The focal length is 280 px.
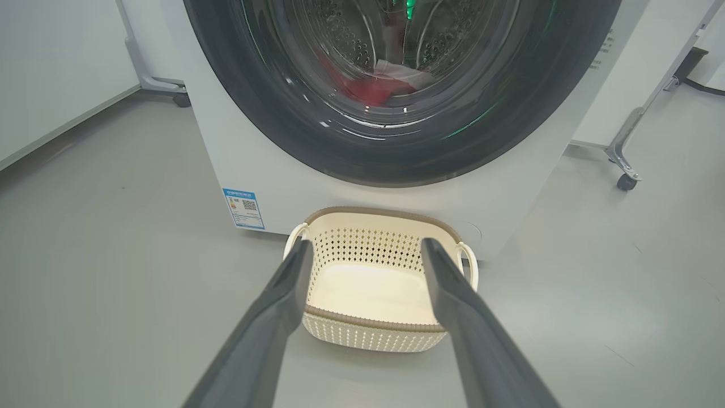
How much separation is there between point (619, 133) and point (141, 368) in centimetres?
148.5

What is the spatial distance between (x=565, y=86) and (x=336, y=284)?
475 mm

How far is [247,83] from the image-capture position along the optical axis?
1.218 ft

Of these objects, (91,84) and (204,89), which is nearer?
(204,89)

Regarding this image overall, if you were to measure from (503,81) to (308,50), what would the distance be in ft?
0.883

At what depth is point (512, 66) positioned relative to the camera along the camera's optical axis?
33.3cm

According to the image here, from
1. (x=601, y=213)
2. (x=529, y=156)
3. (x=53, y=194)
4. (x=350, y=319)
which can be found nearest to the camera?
(x=350, y=319)

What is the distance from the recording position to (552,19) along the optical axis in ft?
0.942

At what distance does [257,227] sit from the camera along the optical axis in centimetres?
61.6

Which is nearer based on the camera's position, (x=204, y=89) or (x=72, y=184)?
(x=204, y=89)

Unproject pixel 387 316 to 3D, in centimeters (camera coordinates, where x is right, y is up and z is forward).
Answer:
(4.5, -18.6, 52.2)

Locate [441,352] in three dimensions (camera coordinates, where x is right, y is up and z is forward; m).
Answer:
(0.138, -0.237, 0.486)

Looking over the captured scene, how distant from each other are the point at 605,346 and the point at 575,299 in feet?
0.335

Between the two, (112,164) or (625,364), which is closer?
(625,364)

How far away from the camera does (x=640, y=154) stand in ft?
3.760

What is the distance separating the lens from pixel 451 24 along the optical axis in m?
0.378

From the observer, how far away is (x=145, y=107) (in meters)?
1.048

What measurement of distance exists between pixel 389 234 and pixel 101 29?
1.176 m

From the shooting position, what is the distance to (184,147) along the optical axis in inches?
34.67

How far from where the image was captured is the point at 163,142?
0.888m

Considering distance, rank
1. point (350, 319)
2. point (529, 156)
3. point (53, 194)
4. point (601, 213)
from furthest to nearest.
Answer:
point (601, 213) > point (53, 194) > point (529, 156) > point (350, 319)

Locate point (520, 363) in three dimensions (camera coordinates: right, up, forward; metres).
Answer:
(0.035, -0.032, 0.060)

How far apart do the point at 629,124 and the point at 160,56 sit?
1742 mm
